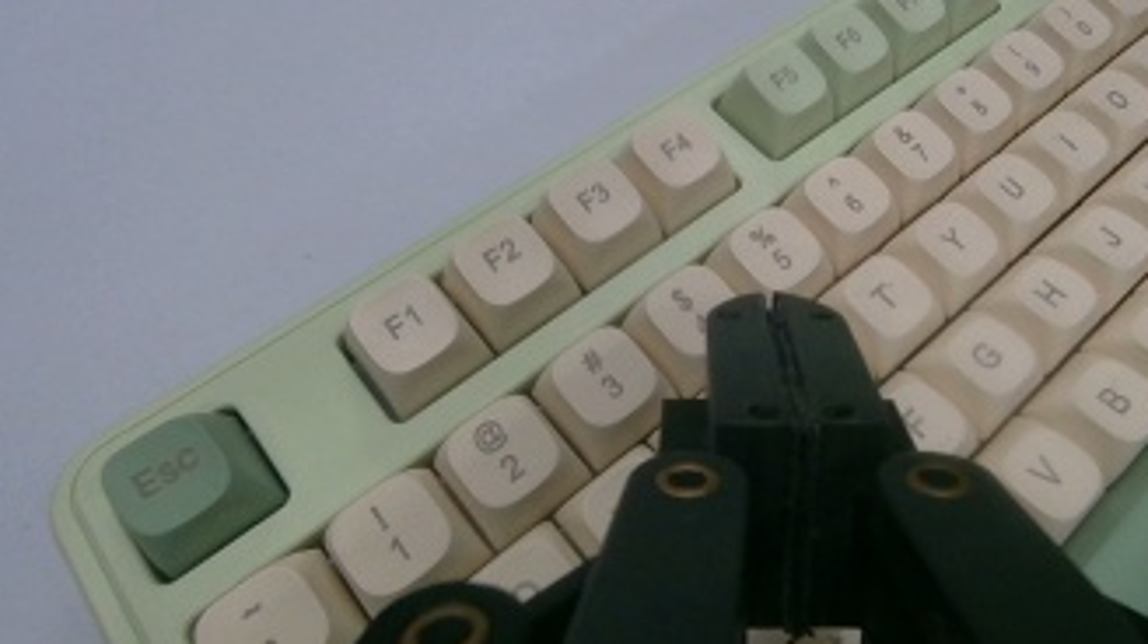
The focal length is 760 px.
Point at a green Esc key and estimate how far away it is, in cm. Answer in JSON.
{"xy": [190, 484], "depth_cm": 10.6}
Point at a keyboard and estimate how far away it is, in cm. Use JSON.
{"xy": [1069, 152], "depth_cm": 15.3}
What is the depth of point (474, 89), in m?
0.20
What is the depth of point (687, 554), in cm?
6.2
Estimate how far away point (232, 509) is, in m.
0.11
